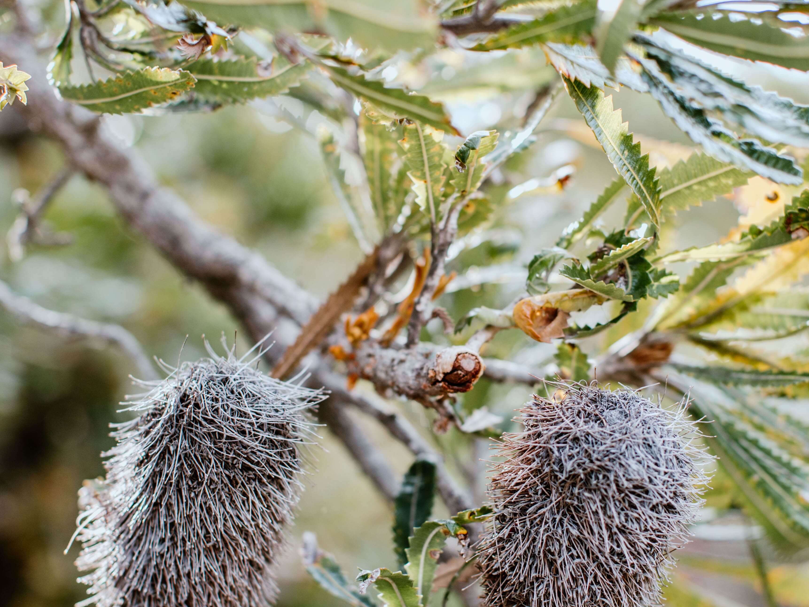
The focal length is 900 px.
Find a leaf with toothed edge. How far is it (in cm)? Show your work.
Position in the image: (618, 146)
Opposite edges: (568, 77), (660, 219)
Span in pixels = sqrt((660 - 568)**2 + (219 - 77)**2) = 169 px
Physical span ~ 4.7 cm
Depth = focal length * physical span / span in pixels = 900 * 4.7 / 169 = 25.0 cm
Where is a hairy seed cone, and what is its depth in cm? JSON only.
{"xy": [192, 519], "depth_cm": 26.8}
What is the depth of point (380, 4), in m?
0.187
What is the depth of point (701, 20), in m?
0.228
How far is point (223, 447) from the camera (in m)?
0.273
